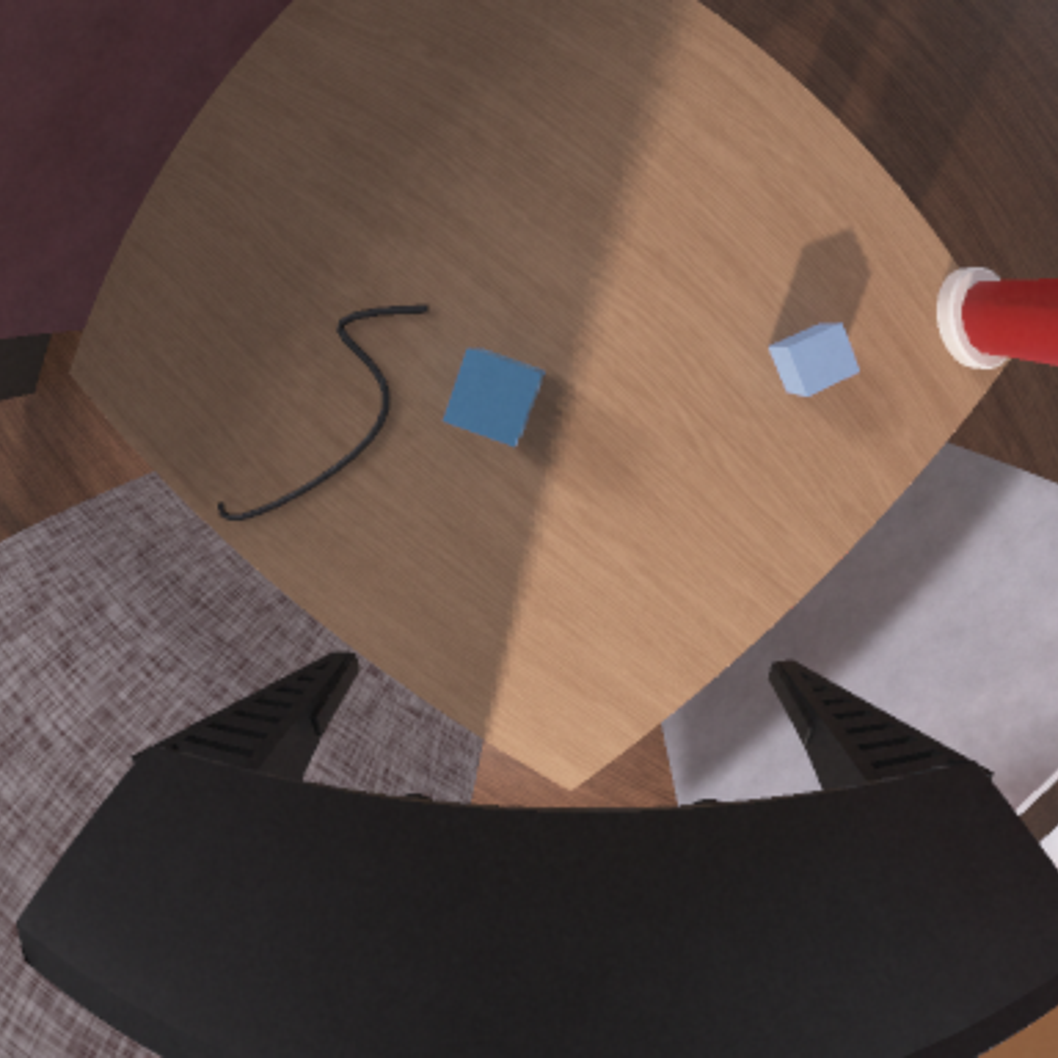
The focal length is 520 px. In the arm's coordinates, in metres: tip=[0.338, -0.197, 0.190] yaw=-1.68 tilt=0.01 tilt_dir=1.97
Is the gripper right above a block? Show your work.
Block: at (494, 395)
Where the gripper would land: (572, 443)
Gap right in the image ≈ -0.050 m
Gap up in the image ≈ 0.040 m
Image right, in the arm's axes = (cos(yaw), sin(yaw)) = (cos(-1.68), sin(-1.68)) = (-0.109, -0.994)
Image up, in the arm's axes = (-sin(yaw), cos(yaw)) = (0.994, -0.109)
Move = gap right × image right + gap up × image up = -0.050 × (-0.109, -0.994) + 0.040 × (0.994, -0.109) = (0.045, 0.045) m
Target = tip + move = (0.338, -0.197) + (0.045, 0.045) = (0.383, -0.152) m
Distance to move = √(0.045² + 0.045²) = 0.064 m
Lined up (within 0.02 m)? 0.064 ≥ 0.02, so no
